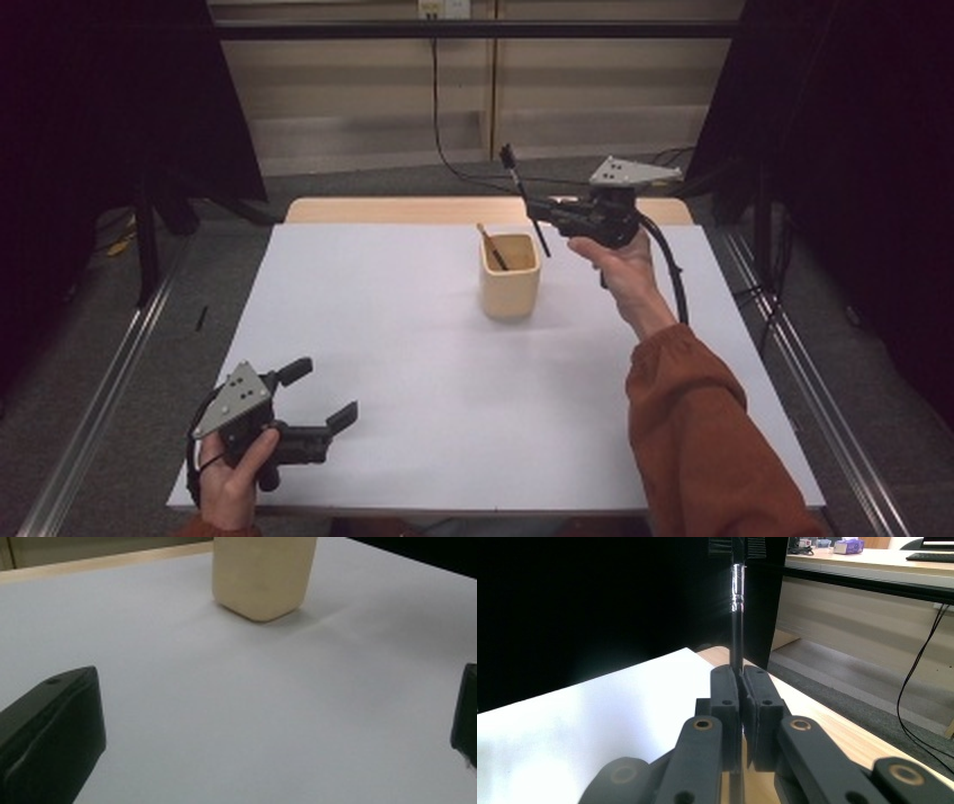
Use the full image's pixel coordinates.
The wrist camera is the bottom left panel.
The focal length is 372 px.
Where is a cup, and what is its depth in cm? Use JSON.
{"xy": [267, 553], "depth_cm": 33.1}
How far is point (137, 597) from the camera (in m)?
0.396
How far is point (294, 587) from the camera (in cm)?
37.4
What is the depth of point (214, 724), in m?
0.246
